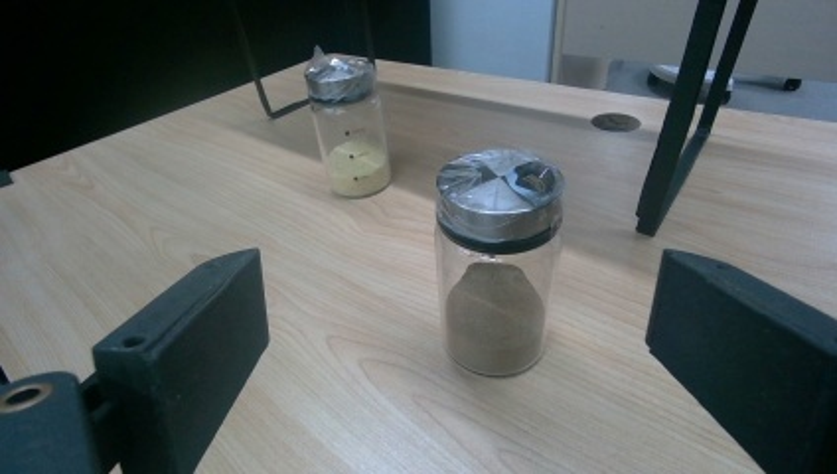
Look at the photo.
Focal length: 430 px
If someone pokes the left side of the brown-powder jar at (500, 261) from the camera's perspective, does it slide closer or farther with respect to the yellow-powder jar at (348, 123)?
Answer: Farther.
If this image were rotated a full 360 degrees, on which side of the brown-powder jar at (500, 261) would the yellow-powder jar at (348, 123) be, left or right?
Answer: Left.
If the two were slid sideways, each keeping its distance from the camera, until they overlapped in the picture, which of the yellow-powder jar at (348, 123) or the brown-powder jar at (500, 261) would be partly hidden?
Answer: The yellow-powder jar.
